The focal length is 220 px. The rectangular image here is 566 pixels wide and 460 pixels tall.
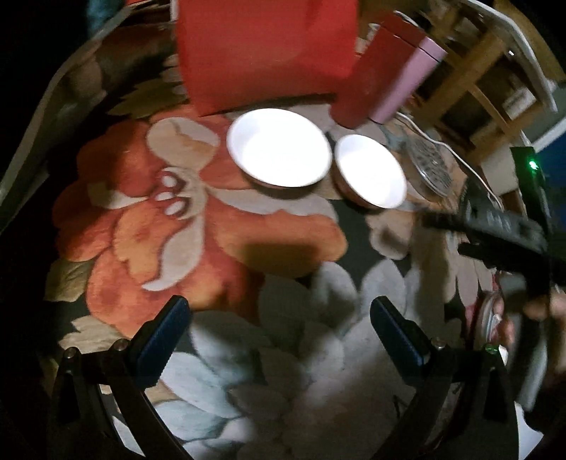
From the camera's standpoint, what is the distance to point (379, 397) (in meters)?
0.210

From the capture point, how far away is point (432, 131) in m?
0.454

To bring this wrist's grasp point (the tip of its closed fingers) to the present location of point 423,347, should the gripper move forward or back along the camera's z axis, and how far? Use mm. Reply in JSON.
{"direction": "back", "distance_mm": 66}

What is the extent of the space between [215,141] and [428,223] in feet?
0.884

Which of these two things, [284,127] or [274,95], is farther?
[274,95]

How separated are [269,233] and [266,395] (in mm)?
182

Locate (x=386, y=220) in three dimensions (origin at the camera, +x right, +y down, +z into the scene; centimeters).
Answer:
(15.4, -2.2, 29.3)

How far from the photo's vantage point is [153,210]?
0.215m

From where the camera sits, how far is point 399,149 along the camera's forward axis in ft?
1.186

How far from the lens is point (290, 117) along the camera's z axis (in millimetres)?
241

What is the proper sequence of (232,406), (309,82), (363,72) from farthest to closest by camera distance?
(309,82) → (363,72) → (232,406)

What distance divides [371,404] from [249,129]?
0.384 metres

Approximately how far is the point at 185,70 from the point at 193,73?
0.85 inches

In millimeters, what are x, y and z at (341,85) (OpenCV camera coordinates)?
(100, -252, 291)

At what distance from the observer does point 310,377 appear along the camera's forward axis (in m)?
0.204

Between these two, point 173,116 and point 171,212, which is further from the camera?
point 173,116

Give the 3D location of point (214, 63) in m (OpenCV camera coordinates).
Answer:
(-0.079, -0.203, 0.188)

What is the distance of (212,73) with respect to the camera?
201mm

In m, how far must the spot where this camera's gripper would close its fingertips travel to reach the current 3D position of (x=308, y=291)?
0.111

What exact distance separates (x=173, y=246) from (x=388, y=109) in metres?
0.424

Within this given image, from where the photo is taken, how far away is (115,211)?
200 mm

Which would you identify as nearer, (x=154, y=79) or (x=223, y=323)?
(x=223, y=323)

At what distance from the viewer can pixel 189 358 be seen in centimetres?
18.0

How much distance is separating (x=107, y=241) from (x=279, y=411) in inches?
10.70

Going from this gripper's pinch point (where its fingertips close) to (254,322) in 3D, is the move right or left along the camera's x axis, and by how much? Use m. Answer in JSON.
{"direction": "left", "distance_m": 0.027}

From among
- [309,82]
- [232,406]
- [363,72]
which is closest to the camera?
[232,406]

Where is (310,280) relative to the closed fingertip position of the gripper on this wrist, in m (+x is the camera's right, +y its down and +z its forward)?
(0.032, 0.015, 0.107)
